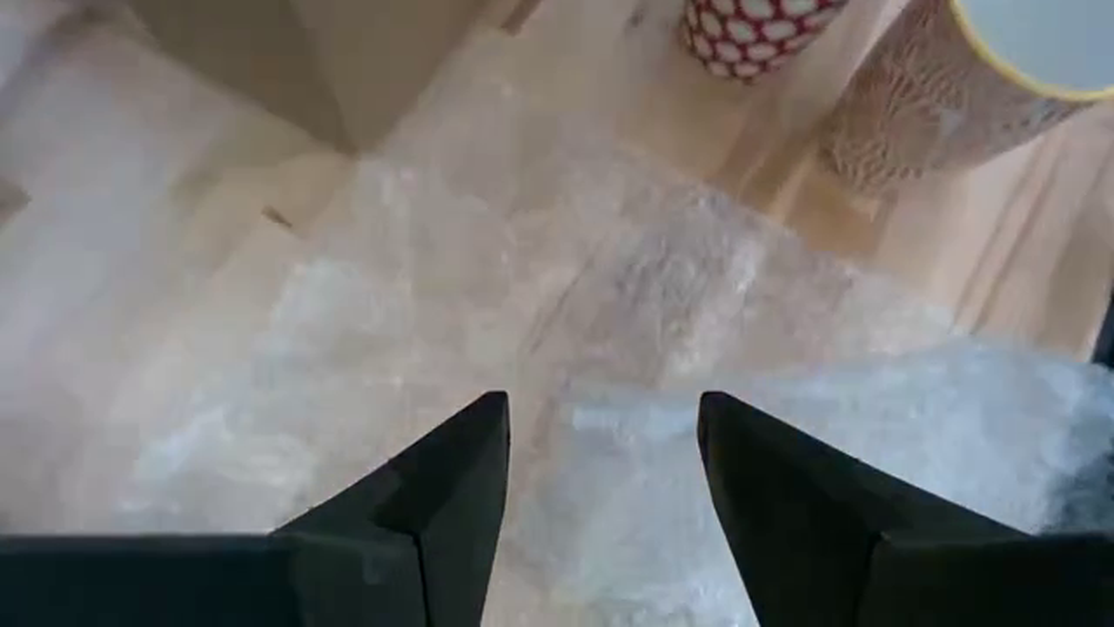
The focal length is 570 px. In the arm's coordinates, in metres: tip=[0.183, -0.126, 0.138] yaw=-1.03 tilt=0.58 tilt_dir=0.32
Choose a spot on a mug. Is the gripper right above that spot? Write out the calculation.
Mug: at (984, 68)
Spot straight below the gripper: (536, 433)
Offset right in the image ~ 0.165 m
Offset up in the image ~ 0.137 m
Image right, in the arm's axes = (cos(yaw), sin(yaw)) = (cos(-1.03), sin(-1.03)) = (0.515, -0.857)
Image up, in the arm's axes = (-sin(yaw), cos(yaw)) = (0.857, 0.515)
Move = offset right * image right + offset up * image up = 0.165 * (0.515, -0.857) + 0.137 * (0.857, 0.515) = (0.202, -0.071) m
New position = tip + move = (0.183, -0.126) + (0.202, -0.071) = (0.385, -0.197) m
Length of the move = sqrt(0.202**2 + (-0.071)**2) = 0.214 m
Lined up (within 0.02 m)? 0.214 >= 0.02, so no
